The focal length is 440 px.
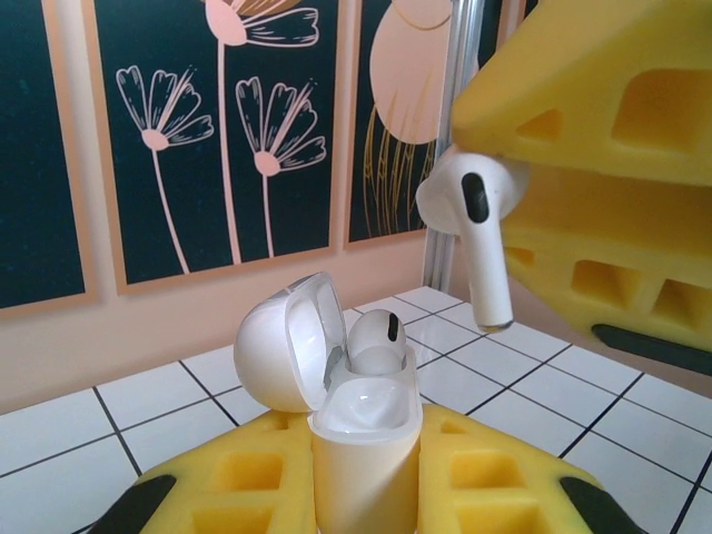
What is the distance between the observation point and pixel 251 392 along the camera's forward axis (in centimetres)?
7.9

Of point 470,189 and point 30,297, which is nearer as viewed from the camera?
point 470,189

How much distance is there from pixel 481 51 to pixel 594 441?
2.101 ft

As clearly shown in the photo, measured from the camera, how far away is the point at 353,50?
644 millimetres

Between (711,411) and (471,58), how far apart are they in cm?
64.0

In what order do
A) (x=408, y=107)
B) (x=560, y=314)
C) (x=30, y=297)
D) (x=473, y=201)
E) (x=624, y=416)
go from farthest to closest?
1. (x=408, y=107)
2. (x=624, y=416)
3. (x=30, y=297)
4. (x=560, y=314)
5. (x=473, y=201)

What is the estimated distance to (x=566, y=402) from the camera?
0.53m

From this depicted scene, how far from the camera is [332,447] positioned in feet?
0.23

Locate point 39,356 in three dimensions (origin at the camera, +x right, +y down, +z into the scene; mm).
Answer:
(-340, 94, 471)

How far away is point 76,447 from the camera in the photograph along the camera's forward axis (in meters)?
0.42

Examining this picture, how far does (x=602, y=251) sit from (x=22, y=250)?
522 millimetres

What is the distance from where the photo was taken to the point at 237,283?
616 millimetres

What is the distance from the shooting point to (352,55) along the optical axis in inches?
25.36

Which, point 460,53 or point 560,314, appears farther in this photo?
point 460,53

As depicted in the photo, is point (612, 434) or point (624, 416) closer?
point (612, 434)

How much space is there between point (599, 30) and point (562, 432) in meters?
0.51

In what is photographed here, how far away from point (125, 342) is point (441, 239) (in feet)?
1.94

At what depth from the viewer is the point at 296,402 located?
0.07 metres

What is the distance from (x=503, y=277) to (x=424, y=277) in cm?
85.8

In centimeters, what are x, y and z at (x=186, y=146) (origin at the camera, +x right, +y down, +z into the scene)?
(-19.8, -14.6, 51.9)

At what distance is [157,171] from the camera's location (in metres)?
0.50

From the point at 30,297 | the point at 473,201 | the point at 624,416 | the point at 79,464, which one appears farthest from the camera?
the point at 624,416

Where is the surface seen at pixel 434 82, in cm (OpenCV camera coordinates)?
(14.4, -33.2, 78.1)
